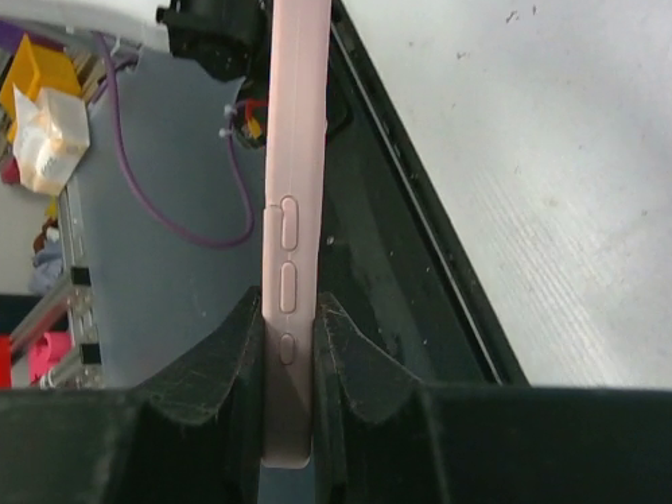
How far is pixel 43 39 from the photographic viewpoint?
87.6 cm

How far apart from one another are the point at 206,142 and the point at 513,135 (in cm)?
36.5

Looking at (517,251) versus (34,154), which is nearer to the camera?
(517,251)

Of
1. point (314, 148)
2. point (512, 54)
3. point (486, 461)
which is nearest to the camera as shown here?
point (486, 461)

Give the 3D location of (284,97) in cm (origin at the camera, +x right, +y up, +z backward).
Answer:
(-1.1, 3.3, -11.2)

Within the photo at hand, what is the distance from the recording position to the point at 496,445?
0.109ft

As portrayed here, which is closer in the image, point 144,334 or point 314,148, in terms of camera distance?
point 314,148

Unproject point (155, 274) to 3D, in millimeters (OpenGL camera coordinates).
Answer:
(-225, -28, -649)

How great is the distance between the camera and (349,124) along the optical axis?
0.467 meters

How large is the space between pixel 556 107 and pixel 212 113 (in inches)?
15.46

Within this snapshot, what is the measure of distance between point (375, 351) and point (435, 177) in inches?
12.69

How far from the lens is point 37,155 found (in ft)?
2.641

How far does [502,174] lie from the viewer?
372 millimetres

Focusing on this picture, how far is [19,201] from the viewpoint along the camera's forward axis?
2.511 metres

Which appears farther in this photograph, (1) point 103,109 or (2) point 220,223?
(1) point 103,109

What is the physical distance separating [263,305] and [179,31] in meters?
0.348

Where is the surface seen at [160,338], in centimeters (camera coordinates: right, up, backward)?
(-20.9, -10.4, -62.5)

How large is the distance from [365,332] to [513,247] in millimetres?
134

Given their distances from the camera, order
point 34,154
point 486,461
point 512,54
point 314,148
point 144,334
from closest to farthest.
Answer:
point 486,461, point 314,148, point 512,54, point 144,334, point 34,154

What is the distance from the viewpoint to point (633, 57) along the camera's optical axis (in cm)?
32.5

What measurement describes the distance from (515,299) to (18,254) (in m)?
2.585

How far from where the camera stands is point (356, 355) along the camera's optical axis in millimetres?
96

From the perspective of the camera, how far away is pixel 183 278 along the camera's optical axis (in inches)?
23.90
